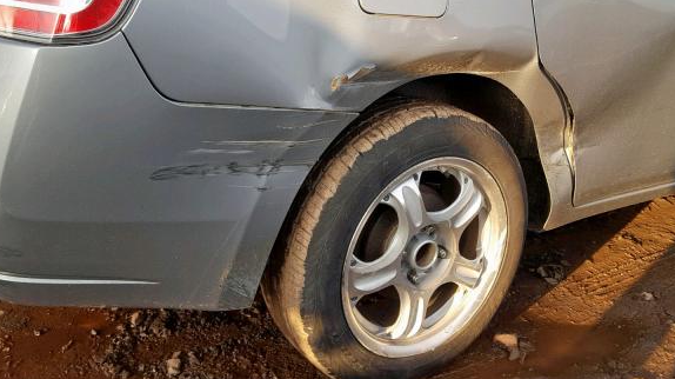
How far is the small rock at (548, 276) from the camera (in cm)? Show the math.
Opposite edges: (535, 272), (565, 272)
Physical span ≈ 11.7 cm
Apparent span = 565 - 535 = 30 px
Focal length ≈ 770 px
Distance from the camera = focal length × physical span / apparent span = 770 × 11.7 / 30 = 300.3 cm
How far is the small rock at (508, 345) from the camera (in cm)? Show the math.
Opposite edges: (496, 333), (518, 358)
Physical span ≈ 11.0 cm
Apparent span = √((518 - 496)² + (358 - 333)²) = 33 px
Distance from the camera = focal length × physical span / apparent span = 770 × 11.0 / 33 = 256.7 cm
